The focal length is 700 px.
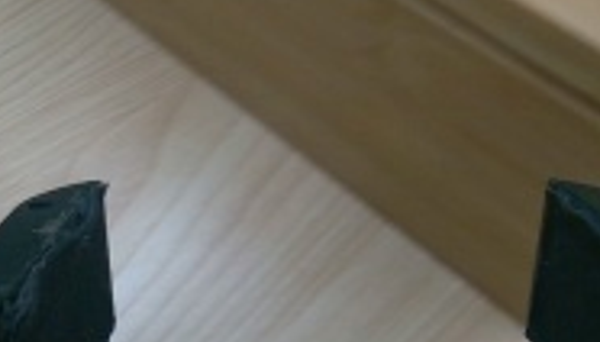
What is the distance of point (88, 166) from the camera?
214 millimetres

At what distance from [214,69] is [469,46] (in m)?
0.101

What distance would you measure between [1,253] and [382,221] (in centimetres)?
14.1

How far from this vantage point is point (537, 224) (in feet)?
0.541

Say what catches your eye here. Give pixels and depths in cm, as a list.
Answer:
- box (401, 69): 16.9 cm

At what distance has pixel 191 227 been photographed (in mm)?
203

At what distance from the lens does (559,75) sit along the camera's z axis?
0.140m

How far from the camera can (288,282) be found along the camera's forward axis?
19.4cm

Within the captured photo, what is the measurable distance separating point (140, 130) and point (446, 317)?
0.362 feet

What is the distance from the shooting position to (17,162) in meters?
0.213

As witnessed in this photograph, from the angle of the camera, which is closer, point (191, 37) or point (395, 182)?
point (395, 182)

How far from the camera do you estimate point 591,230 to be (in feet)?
0.300

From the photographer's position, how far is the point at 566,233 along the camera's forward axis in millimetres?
97

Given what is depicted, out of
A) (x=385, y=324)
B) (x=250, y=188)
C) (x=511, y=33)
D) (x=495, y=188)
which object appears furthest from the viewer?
(x=250, y=188)

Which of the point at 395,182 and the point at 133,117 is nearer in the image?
the point at 395,182

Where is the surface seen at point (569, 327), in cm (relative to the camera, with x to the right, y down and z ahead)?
(3.7, 2.2, 9.6)

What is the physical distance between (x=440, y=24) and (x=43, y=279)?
0.342 ft

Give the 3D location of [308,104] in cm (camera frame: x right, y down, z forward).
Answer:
(0.2, -1.8, 20.4)
